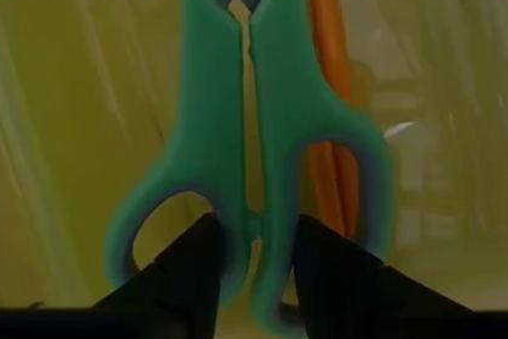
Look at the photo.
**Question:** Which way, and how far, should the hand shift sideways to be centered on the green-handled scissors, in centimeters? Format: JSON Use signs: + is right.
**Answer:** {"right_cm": 0.8}

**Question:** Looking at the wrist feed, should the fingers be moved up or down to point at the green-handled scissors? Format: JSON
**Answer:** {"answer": "up"}

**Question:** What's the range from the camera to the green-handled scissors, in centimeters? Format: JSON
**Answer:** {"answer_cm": 9.2}

